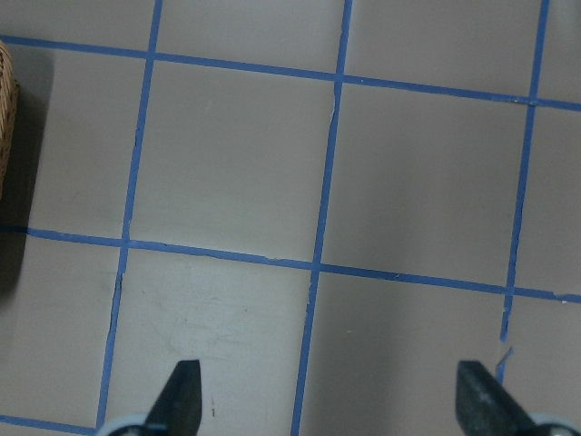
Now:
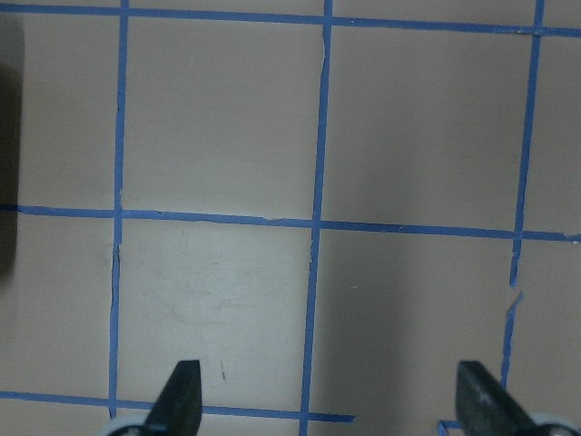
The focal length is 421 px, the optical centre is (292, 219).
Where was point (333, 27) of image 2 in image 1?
[344, 84]
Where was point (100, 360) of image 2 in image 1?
[91, 388]
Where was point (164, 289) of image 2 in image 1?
[162, 320]
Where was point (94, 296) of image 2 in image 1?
[93, 323]
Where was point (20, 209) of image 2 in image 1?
[29, 232]
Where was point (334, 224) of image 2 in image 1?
[333, 268]
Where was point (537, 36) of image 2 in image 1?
[532, 106]
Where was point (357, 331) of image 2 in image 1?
[349, 375]
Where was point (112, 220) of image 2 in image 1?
[118, 249]
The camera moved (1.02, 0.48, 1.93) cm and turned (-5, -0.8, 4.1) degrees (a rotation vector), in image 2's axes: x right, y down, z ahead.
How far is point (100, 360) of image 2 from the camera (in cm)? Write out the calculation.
Match in image 1: (91, 388)
Lens distortion: small
Corrected for the turn = (91, 388) rotated by (5, 0.8, -4.1) degrees = (115, 359)
Disparity in x = 115 - 100 = 15 px
Pixels from centre = 115 - 292 = -177 px
Depth = (focal length * move right - pixels from centre * move ahead) / disparity = (421 * 1.02 - (-177) * 1.93) / 15 = (429.42 - (-341.61)) / 15 = 771.03 / 15 = 51.4 cm
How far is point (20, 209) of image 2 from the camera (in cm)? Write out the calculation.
Match in image 1: (29, 232)
Lens distortion: small
Corrected for the turn = (29, 232) rotated by (5, 0.8, -4.1) degrees = (38, 214)
Disparity in x = 38 - 20 = 18 px
Pixels from centre = 38 - 292 = -254 px
Depth = (focal length * move right - pixels from centre * move ahead) / disparity = (421 * 1.02 - (-254) * 1.93) / 18 = (429.42 - (-490.22)) / 18 = 919.64 / 18 = 51.1 cm
